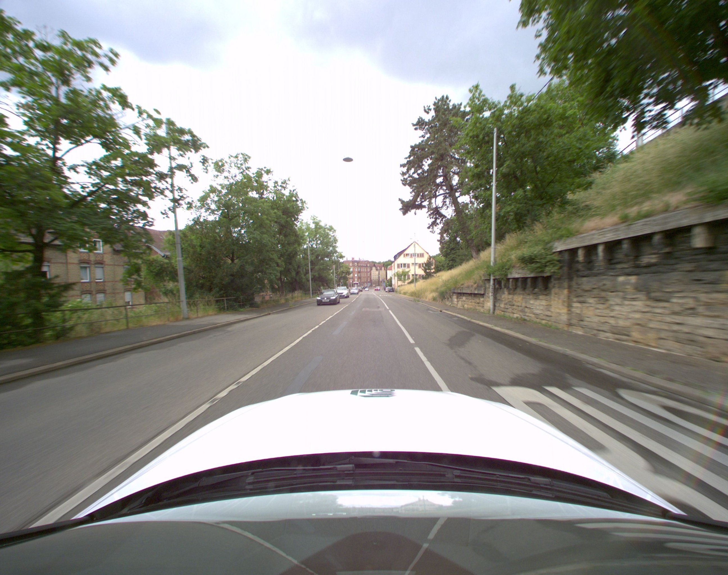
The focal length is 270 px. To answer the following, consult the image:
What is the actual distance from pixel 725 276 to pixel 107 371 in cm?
1142

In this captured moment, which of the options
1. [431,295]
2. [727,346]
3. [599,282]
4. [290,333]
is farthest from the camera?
[431,295]

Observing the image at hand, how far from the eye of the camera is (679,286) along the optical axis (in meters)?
5.31

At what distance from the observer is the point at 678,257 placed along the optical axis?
5344mm

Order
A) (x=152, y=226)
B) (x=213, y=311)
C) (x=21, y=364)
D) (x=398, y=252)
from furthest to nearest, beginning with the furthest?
(x=398, y=252)
(x=213, y=311)
(x=152, y=226)
(x=21, y=364)

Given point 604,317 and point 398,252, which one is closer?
point 604,317

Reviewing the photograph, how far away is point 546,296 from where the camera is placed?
937cm

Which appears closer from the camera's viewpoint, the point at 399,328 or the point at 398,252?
the point at 399,328

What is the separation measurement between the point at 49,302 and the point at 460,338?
40.3ft

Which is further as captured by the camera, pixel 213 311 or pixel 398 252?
pixel 398 252

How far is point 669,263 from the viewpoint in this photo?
18.0 ft

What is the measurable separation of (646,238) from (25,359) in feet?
45.3

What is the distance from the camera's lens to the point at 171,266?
15.9 m

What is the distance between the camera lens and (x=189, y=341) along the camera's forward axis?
8389mm

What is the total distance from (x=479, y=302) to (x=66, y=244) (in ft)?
55.0

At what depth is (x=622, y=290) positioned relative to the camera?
651cm

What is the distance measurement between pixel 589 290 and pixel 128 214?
50.4 ft

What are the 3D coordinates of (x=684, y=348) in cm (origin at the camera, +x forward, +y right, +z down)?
(512, 592, 115)

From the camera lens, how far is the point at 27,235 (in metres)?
8.75

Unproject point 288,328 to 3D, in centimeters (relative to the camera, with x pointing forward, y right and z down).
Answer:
(1047, -309, 162)

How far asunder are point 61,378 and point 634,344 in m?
11.7

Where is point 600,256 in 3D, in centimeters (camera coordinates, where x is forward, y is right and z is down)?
(688, 585, -73)

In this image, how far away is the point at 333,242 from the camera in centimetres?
5714
